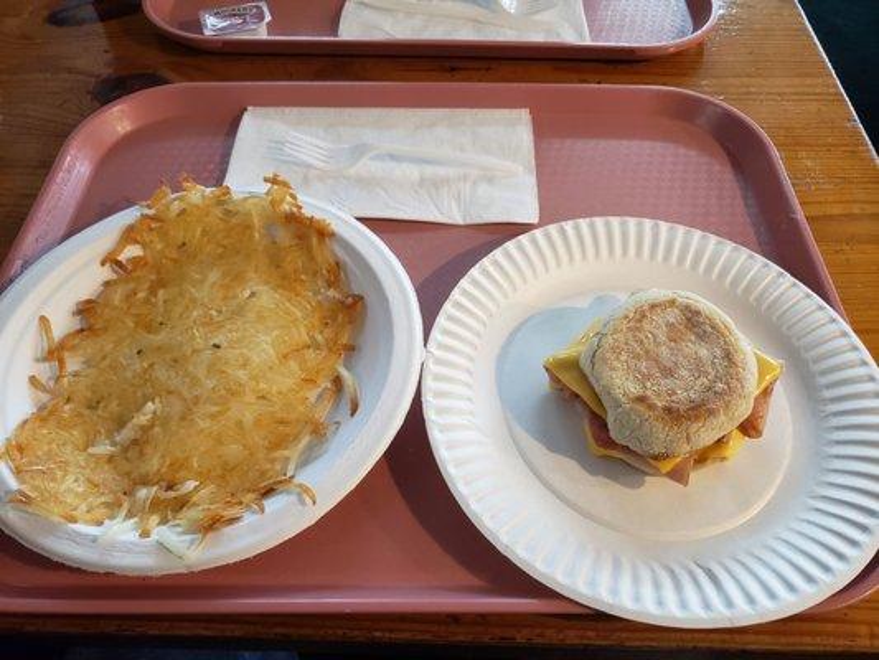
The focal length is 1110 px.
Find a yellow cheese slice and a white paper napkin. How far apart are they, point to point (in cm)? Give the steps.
Yellow cheese slice: pixel (591, 398), depth ~ 51.3 cm
White paper napkin: pixel (401, 174), depth ~ 64.5 cm
Gap in the image plane ~ 15.3 cm
Depth gap = 64.5 - 51.3 = 13.2 cm
Straight-line distance = sqrt(gap in the image plane**2 + depth gap**2) = sqrt(15.3**2 + 13.2**2) = 20.2 cm
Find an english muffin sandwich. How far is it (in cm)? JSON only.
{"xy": [667, 383], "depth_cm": 50.0}
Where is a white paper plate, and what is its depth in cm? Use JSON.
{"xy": [627, 512], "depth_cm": 50.1}
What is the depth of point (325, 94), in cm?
69.3
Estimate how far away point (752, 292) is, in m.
0.57
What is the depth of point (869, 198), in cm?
63.7
